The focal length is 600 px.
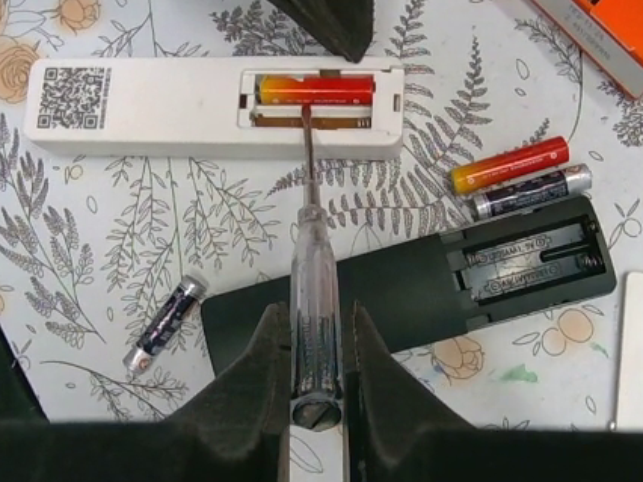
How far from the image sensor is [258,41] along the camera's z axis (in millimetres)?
248

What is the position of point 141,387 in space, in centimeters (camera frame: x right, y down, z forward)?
(-7.3, 5.9, 23.8)

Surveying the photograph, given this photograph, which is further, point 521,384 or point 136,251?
point 136,251

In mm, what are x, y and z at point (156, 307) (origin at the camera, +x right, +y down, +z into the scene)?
(-67, 27, 242)

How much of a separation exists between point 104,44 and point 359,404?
22.8 centimetres

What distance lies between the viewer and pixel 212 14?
25.3cm

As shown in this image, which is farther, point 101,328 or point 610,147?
point 101,328

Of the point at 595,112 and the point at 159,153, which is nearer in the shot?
the point at 595,112

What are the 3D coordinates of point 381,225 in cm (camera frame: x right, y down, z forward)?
(2.3, -0.6, 23.0)

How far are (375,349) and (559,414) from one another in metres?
0.132

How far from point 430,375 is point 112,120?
0.158 m

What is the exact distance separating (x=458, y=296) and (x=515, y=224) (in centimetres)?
3.3

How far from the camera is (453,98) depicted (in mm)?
232

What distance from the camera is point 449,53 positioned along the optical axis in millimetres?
234

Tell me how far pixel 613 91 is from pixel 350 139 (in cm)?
10.2

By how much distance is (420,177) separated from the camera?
0.754ft

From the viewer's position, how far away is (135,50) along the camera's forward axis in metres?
0.258

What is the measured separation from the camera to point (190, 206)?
24.4 centimetres

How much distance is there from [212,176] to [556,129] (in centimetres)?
13.6

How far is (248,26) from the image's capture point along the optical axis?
250mm

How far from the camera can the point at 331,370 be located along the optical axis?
11.7cm
